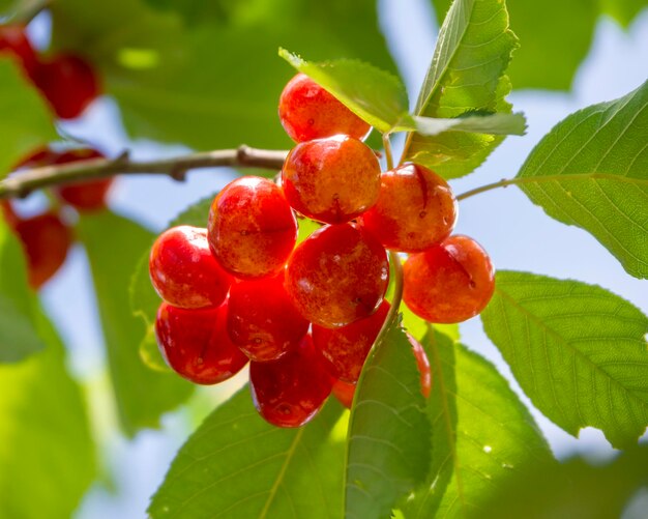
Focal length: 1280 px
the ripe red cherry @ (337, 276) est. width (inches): 0.8
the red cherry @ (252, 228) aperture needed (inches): 0.8
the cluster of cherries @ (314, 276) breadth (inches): 2.5
